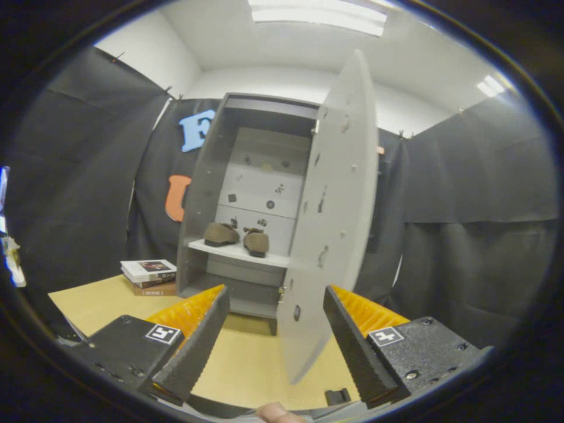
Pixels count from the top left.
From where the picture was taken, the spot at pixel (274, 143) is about 86.5 cm away.
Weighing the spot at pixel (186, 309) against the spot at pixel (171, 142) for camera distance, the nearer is the spot at pixel (186, 309).
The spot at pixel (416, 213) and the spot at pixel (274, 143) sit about 103.4 cm from each other.
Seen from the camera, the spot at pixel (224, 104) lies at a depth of 57.2 cm.
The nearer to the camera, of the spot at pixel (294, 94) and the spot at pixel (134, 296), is the spot at pixel (134, 296).
